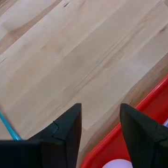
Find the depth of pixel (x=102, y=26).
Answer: 30.4 cm
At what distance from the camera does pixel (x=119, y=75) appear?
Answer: 30.0 cm
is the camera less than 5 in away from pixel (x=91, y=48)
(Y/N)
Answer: N
